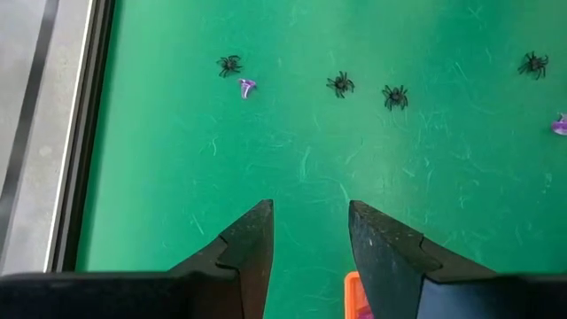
1. The tiny black spider at 229,62 is on the left or the right of the end effector? Tell me briefly.
Should be left.
2. How far does the TCP still need to travel forward to reach the level of the small black spider at 534,66? Tell me briefly.
About 24.5 cm.
3. To center the small black spider at 534,66 on the gripper's axis, what sideways and vertical motion is required? Tell me briefly.
Just 27.2 cm to the right and 4.8 cm up.
